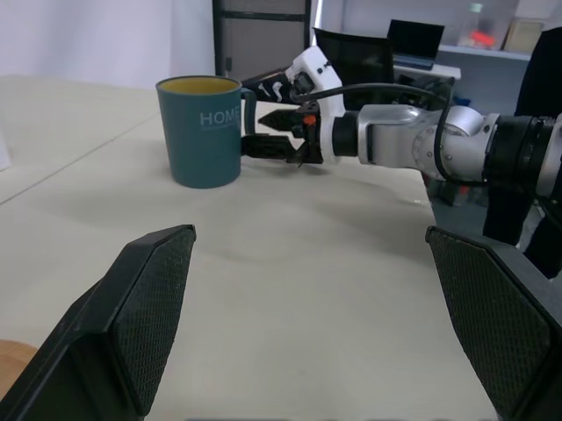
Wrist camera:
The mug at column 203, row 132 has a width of 7.4 cm.
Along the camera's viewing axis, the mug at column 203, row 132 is 33.2 cm out.
